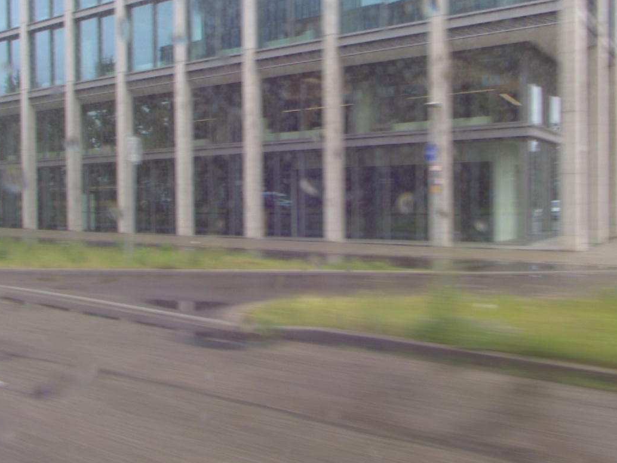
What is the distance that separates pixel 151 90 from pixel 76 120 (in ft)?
15.3

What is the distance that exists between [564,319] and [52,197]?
35732mm

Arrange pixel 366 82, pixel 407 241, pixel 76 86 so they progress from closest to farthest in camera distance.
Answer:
pixel 407 241, pixel 366 82, pixel 76 86

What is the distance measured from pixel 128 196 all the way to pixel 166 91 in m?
5.21

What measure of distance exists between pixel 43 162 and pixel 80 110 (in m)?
5.76

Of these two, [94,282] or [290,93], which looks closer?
[94,282]

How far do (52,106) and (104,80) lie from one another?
18.8ft

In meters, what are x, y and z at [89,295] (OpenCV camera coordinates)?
(-3.70, 1.03, 9.83)

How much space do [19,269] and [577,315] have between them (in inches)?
466

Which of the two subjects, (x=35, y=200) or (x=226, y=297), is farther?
(x=35, y=200)

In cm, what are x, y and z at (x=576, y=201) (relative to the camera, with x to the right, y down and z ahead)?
(803, -89, 1784)

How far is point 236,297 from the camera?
1003 centimetres

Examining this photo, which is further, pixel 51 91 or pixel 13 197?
pixel 13 197

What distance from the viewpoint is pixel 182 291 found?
10.5m

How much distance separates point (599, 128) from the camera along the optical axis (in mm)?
20883

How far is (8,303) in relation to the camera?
367 inches

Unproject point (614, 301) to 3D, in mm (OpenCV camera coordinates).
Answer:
(3909, 855, 7666)

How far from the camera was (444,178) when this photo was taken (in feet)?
65.1

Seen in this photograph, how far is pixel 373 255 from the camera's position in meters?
17.7

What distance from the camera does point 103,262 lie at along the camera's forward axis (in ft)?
46.1

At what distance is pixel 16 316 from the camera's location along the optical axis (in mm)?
8244

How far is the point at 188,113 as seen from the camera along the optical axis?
2562 centimetres

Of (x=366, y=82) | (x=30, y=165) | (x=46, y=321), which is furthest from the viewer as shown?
(x=30, y=165)
